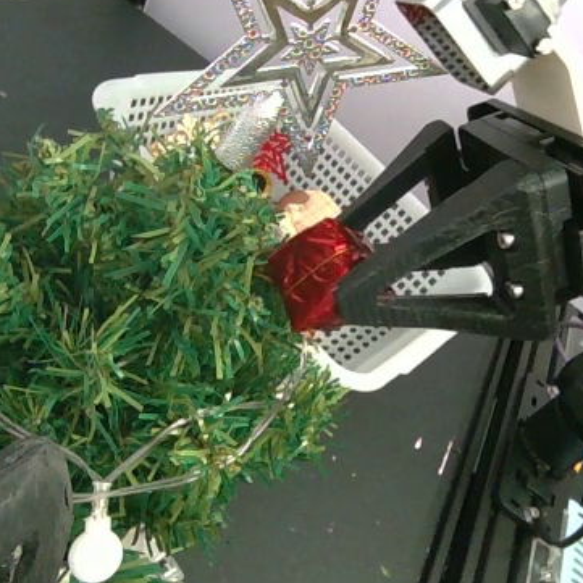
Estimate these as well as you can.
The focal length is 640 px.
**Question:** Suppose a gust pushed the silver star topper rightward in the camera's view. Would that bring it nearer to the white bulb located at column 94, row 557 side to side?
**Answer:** no

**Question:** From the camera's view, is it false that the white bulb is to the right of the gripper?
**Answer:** yes

